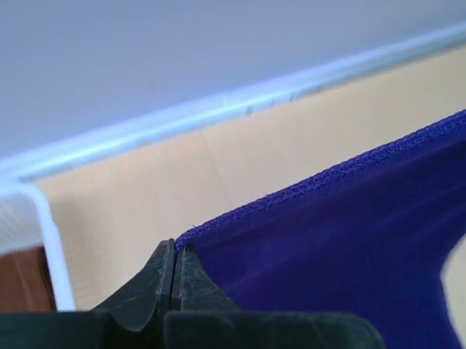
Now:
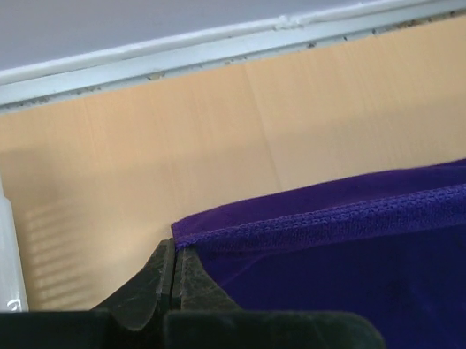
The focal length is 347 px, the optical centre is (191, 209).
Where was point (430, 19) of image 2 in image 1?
[331, 87]
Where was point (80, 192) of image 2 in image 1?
[96, 225]
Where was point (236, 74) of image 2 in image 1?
[198, 137]
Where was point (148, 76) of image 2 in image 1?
[139, 145]
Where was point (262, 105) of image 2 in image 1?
[217, 156]
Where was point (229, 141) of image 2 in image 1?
[196, 183]
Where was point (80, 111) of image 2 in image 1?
[94, 172]
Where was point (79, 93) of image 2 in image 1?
[93, 160]
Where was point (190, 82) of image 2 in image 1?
[167, 146]
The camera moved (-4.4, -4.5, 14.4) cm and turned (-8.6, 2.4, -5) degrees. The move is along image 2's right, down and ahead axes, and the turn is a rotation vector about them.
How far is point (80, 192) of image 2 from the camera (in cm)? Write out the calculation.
In image 1: (96, 225)
Lens distortion: small
Corrected for the turn = (96, 225) rotated by (8.6, -2.4, 5) degrees = (81, 164)
Parallax in y = 164 − 192 = -28 px
Pixels from centre = 164 − 209 = -45 px
Depth = (focal length × move down − pixels from centre × move ahead) ÷ parallax = (347 × (-4.5) − (-45) × 14.4) ÷ (-28) = (-1561.5 − (-648)) ÷ (-28) = -913.5 ÷ (-28) = 32.6 cm
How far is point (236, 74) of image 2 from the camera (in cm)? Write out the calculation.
In image 1: (198, 137)
Lens distortion: small
Corrected for the turn = (198, 137) rotated by (8.6, -2.4, 5) degrees = (192, 81)
Parallax in x = 192 − 236 = -44 px
Pixels from centre = 192 − 191 = 1 px
Depth = (focal length × move right − pixels from centre × move ahead) ÷ parallax = (347 × (-4.4) − 1 × 14.4) ÷ (-44) = (-1526.8 − 14.4) ÷ (-44) = -1541.2 ÷ (-44) = 35.0 cm
